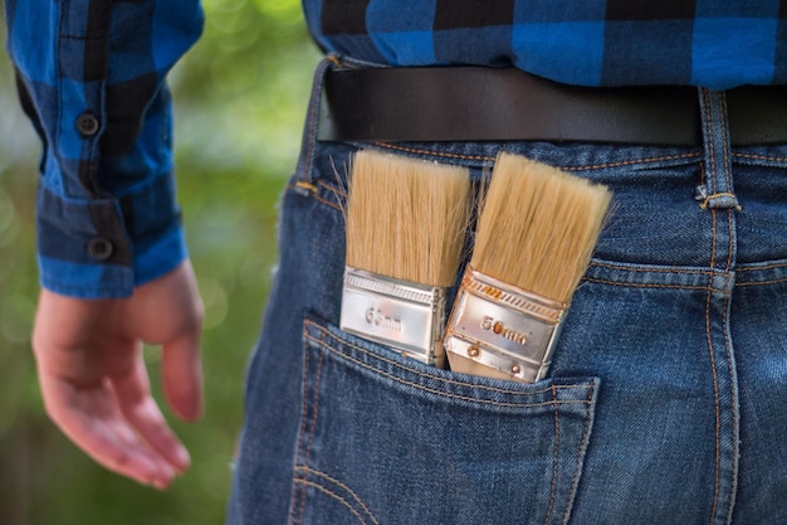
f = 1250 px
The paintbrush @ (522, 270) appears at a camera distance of 56 cm.
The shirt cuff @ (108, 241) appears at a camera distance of 74 cm.
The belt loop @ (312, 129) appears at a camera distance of 66 cm.
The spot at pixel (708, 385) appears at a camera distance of 57 cm.
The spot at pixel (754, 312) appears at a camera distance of 58 cm.
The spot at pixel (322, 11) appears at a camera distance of 65 cm.
